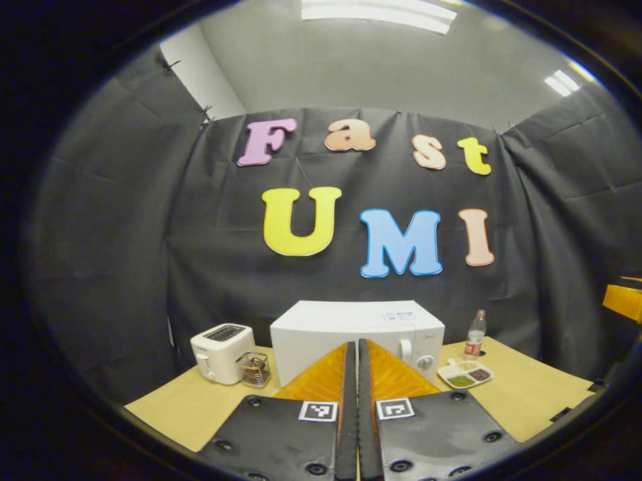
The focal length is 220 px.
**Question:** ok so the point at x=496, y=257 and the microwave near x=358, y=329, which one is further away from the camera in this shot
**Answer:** the point at x=496, y=257

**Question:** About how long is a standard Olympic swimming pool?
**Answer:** A standard Olympic swimming pool is 50 metres long.

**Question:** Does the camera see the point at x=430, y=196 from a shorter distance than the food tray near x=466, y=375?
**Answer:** no

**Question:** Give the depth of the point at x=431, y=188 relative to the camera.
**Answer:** 35.0 inches

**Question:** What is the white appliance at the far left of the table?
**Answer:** A toaster.

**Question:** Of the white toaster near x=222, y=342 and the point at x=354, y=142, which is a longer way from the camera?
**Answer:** the point at x=354, y=142

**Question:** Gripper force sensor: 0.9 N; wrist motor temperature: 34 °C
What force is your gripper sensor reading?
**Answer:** My gripper force sensor reads 0.9 N.

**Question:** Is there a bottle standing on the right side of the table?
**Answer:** Yes, there is.

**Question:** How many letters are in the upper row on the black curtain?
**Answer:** There are four letters in the upper row.

